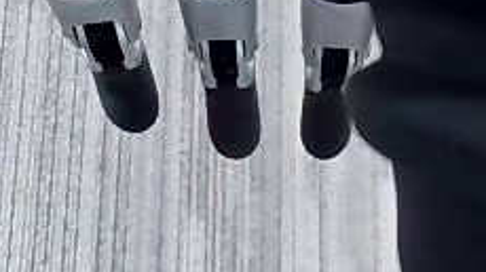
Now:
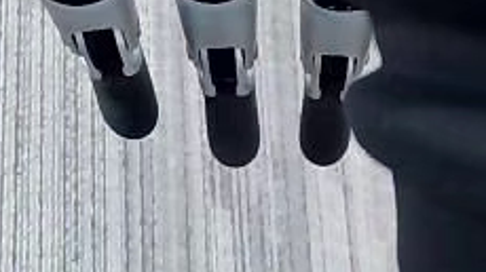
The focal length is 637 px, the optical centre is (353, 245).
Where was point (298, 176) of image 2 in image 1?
[276, 189]
